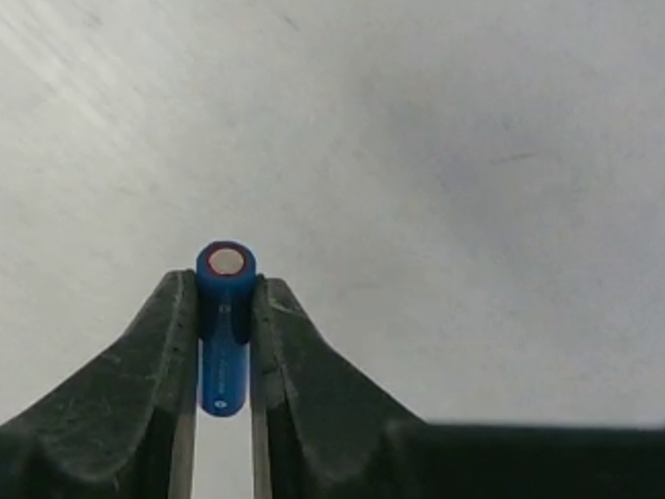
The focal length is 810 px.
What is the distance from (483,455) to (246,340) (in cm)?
11.3

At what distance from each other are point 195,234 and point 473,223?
0.291 ft

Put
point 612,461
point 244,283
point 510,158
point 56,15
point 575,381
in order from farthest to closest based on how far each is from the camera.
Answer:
point 575,381
point 510,158
point 56,15
point 244,283
point 612,461

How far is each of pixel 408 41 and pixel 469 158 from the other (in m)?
0.041

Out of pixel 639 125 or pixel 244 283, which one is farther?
pixel 639 125

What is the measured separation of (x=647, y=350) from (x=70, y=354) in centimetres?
19.4

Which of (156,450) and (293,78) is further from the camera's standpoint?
(293,78)

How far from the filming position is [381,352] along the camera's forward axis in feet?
0.912

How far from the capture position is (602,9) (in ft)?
0.773

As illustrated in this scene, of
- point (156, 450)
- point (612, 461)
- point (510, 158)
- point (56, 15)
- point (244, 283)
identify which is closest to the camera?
point (612, 461)

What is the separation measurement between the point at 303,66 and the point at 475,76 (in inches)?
2.01

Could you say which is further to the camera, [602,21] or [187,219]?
[187,219]

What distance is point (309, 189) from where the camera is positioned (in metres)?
0.255

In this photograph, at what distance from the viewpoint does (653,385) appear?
0.284m

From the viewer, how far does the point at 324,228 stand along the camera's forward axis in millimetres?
260

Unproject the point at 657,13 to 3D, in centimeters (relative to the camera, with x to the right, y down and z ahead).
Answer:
(9.2, -6.8, 23.6)

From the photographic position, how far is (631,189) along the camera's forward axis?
257 mm

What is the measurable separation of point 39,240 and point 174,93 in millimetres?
69

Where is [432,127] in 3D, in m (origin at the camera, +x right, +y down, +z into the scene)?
(0.030, -0.037, 0.248)

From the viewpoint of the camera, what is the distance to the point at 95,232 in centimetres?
26.0

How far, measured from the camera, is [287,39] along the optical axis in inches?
9.32

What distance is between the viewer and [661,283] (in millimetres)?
269

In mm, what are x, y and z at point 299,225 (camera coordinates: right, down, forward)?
(-11, -8, 260)
